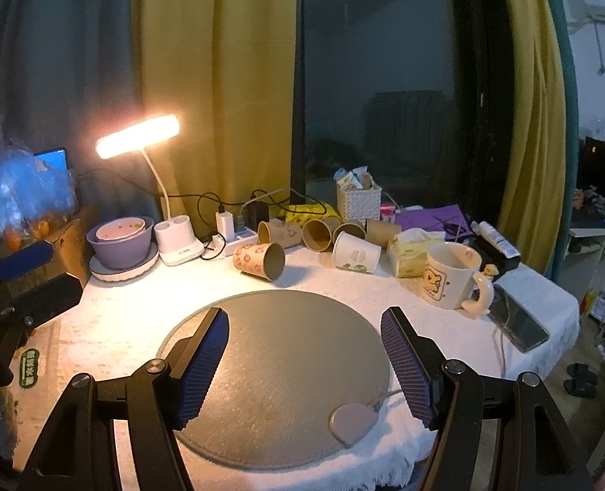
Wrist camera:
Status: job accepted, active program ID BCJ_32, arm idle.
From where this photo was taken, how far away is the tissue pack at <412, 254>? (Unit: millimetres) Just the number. 495
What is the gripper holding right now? Nothing
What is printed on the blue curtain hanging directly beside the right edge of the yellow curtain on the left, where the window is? There is no blue curtain there; the dark window glass is beside the yellow curtain.
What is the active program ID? BCJ_32
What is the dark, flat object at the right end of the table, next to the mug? A phone
